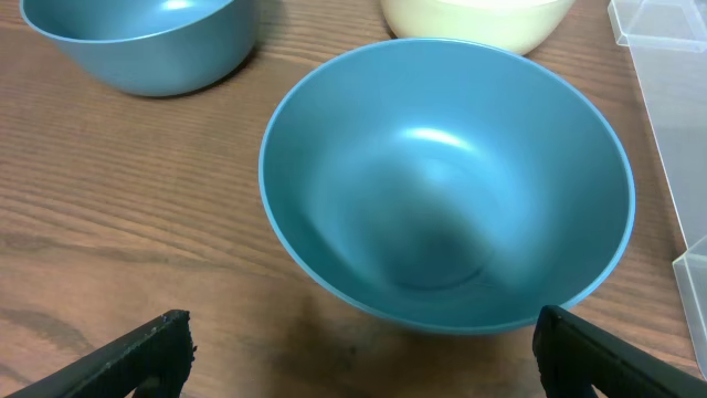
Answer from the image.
Considering only the image's vertical axis, the way the blue bowl located at (447, 192) lies from the light blue cup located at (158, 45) is down.
Compared with the blue bowl located at (447, 192), the light blue cup sits to the left in the photo.
